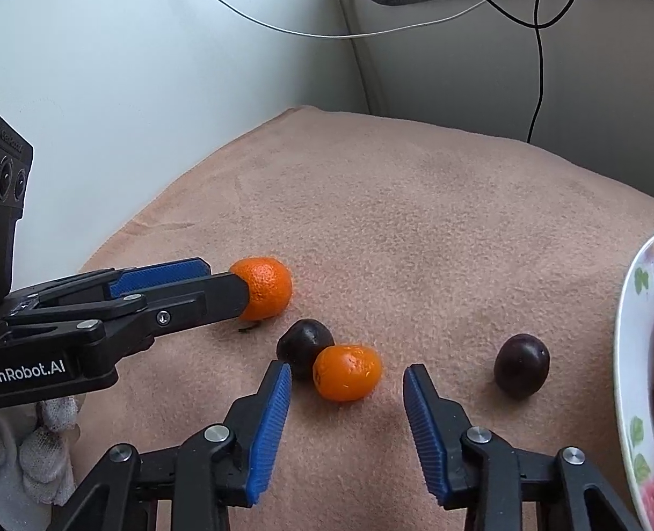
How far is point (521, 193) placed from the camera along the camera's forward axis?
183 millimetres

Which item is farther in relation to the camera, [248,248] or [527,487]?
[248,248]

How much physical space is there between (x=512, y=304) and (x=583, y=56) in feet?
0.977

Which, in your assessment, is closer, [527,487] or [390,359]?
[527,487]

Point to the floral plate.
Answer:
(634, 325)

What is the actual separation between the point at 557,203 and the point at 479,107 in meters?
0.243

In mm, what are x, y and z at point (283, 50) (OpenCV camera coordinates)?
(-57, -270, 348)

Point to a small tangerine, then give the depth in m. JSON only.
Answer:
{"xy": [347, 373], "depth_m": 0.122}

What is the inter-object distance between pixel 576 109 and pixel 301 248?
0.330 metres

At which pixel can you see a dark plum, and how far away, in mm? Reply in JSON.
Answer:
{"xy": [303, 344], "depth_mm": 139}

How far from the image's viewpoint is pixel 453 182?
0.208m

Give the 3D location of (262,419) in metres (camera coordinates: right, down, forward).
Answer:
(-0.018, 0.042, 0.084)

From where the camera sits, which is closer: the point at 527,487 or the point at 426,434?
the point at 527,487

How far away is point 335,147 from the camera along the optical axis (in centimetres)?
28.5

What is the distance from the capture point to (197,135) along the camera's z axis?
32.3cm

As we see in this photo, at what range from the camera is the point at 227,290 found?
0.134 m

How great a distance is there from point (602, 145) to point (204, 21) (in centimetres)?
44.9

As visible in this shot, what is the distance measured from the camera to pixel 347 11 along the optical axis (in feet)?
1.226

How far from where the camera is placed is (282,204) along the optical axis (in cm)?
24.6

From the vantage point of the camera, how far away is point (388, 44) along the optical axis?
0.377 meters
